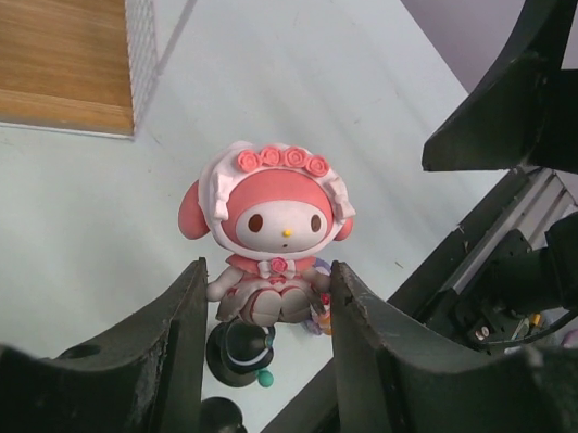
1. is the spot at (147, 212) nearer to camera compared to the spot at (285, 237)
Nope
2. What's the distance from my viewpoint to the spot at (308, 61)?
47.6 cm
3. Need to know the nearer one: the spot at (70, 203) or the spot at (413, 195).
The spot at (70, 203)
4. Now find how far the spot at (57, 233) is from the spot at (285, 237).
20.2 cm
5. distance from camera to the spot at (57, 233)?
26.8 cm
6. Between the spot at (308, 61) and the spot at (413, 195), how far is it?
19.1 cm
